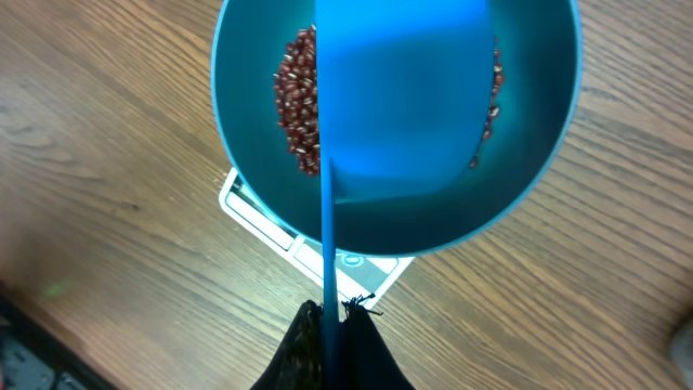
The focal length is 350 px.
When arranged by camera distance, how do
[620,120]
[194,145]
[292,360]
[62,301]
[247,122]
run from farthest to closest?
1. [62,301]
2. [194,145]
3. [620,120]
4. [247,122]
5. [292,360]

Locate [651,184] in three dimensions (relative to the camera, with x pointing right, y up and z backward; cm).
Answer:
(19.9, 0.6, -22.5)

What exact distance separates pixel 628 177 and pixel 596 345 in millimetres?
122

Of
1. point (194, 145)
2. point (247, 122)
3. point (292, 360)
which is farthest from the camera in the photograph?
point (194, 145)

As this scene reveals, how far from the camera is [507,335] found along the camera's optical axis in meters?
0.27

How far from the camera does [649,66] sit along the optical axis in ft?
0.70

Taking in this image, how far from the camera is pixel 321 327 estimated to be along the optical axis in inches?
2.97

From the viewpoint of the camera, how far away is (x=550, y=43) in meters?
0.15

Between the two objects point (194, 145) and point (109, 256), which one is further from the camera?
point (109, 256)

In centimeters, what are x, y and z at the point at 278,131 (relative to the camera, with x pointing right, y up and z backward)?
(-4.0, 3.8, -21.9)

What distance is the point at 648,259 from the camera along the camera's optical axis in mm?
233

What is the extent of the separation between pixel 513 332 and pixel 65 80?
446 mm

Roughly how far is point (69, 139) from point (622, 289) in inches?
18.99

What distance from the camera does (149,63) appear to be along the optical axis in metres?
0.30

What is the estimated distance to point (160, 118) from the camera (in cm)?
30.7

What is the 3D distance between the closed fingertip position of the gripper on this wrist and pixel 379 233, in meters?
0.10

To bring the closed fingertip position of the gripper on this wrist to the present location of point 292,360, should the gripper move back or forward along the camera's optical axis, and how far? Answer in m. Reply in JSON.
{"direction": "back", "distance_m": 0.033}

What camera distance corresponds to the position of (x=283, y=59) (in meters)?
0.21

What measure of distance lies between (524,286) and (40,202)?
46.3 centimetres

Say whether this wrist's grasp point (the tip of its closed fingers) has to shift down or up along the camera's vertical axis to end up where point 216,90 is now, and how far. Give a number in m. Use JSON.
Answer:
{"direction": "up", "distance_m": 0.087}

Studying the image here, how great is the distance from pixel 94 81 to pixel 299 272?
254mm

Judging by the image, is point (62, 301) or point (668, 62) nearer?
point (668, 62)

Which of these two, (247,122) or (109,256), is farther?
(109,256)

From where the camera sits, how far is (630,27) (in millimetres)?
213

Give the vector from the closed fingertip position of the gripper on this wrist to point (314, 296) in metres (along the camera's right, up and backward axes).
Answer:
(-0.025, -0.053, -0.206)

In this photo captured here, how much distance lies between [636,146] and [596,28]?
7.9 centimetres

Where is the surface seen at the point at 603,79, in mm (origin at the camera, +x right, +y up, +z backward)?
(165, 72, -221)
